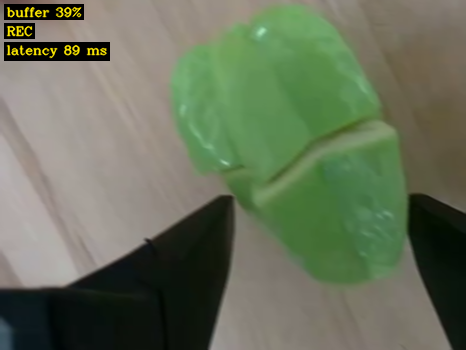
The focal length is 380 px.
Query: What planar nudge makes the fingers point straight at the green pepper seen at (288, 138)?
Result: left by 0.9 centimeters; up by 2.8 centimeters
